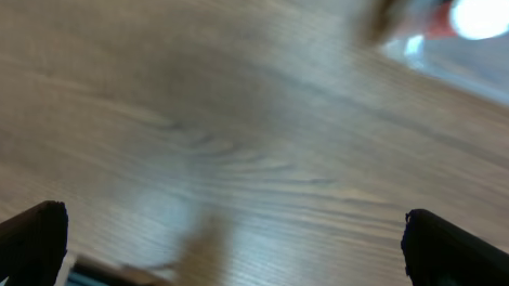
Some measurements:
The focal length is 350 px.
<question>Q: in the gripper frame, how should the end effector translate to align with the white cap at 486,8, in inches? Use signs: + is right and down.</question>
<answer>[+6.5, -1.0]</answer>
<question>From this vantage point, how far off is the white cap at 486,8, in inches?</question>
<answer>8.9</answer>
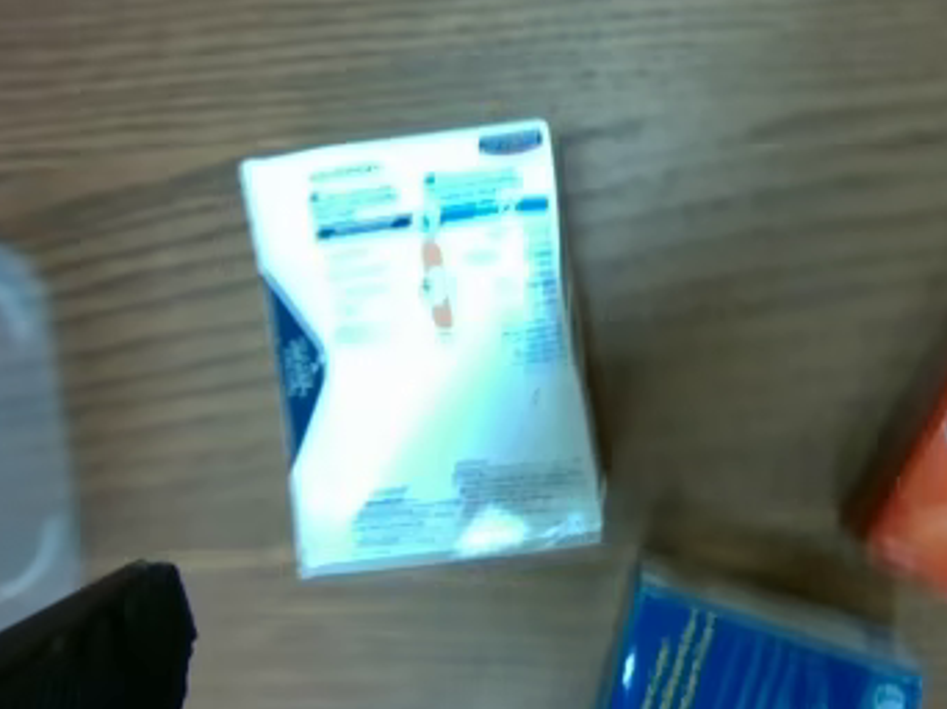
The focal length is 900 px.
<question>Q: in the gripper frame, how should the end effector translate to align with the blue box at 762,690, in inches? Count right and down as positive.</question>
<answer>[+1.6, +5.0]</answer>
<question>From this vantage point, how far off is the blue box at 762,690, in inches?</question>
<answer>9.4</answer>
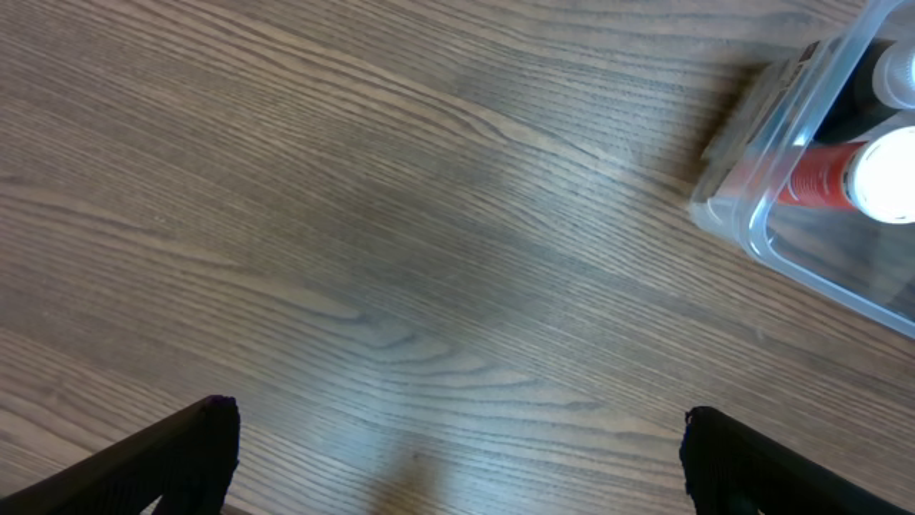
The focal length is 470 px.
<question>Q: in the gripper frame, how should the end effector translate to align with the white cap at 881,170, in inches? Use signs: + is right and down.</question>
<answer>[+5.9, -1.1]</answer>
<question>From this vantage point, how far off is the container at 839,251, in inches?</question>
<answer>12.0</answer>
